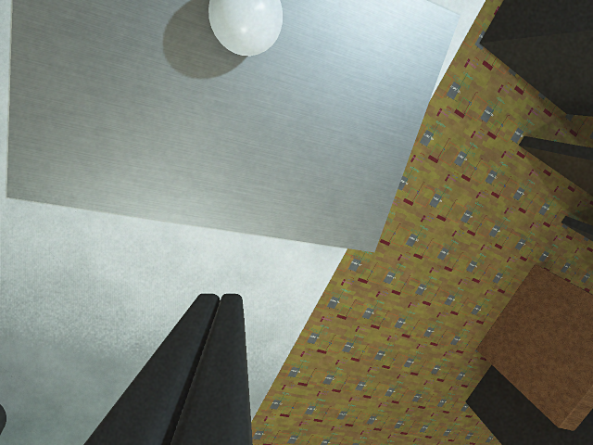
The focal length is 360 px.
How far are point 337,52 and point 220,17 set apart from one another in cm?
14.2

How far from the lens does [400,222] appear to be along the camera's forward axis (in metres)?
1.512

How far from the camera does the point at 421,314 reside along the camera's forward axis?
173.8 cm

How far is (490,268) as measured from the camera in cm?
175.1

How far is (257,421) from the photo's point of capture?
66.99 inches

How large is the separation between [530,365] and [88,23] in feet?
6.693

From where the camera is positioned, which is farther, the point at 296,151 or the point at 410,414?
the point at 410,414

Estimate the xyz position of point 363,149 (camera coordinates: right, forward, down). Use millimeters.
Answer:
(83, 445, -90)

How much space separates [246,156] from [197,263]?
14.5 centimetres

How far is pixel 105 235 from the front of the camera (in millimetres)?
401

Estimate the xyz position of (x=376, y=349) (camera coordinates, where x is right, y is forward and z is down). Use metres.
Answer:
(0.386, 1.741, 0.609)

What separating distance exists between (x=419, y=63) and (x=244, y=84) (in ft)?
0.682

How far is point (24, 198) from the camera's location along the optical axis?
36.5 cm

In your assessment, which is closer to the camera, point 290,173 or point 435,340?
point 290,173

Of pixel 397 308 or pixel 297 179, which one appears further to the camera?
pixel 397 308

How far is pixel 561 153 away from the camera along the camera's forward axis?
134.9 cm

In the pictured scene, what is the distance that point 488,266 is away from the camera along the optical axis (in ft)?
5.717

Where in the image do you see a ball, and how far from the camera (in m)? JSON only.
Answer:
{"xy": [246, 24], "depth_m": 0.304}
